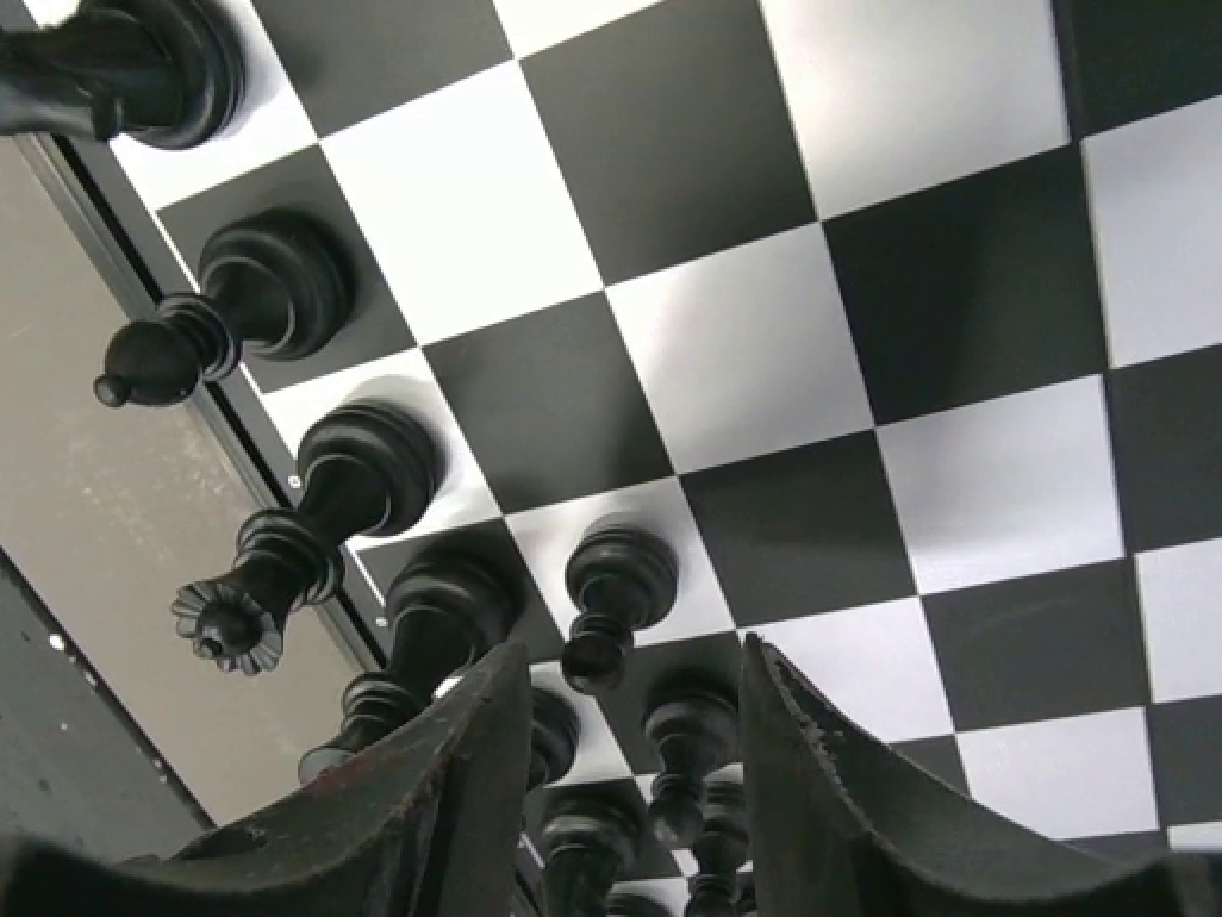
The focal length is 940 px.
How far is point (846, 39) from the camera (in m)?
0.13
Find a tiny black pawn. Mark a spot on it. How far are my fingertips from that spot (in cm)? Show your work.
Where the fingertips would meet: at (636, 661), depth ≈ 14.9 cm
Tiny black pawn: at (620, 575), depth ≈ 16.9 cm
Forward = object depth - fingertip depth = 16.9 - 14.9 = 2.0 cm
Right of the fingertips ≈ -0.3 cm
Down from the fingertips ≈ -1.3 cm
Total distance = sqrt(forward^2 + right^2 + down^2) = sqrt(2.0^2 + (-0.3)^2 + (-1.3)^2) = 2.4 cm
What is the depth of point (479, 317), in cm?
15.6
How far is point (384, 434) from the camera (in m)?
0.16
